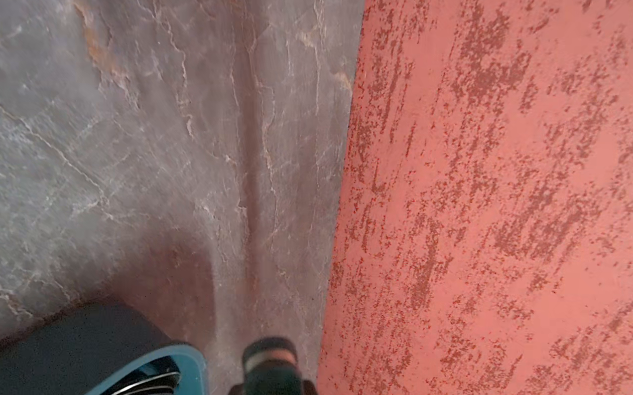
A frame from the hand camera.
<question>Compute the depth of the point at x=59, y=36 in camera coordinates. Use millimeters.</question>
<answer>About 132 mm.</answer>
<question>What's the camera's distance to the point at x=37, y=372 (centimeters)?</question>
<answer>Looks like 13.7 cm.</answer>
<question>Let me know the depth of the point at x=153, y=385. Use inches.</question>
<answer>Estimated at 7.6 in.</answer>
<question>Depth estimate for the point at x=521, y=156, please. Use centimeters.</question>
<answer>I'd say 31.9 cm.</answer>
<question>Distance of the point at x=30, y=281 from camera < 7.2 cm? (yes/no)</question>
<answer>No.</answer>
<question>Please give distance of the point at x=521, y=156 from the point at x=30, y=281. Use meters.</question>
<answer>~0.366 m</answer>
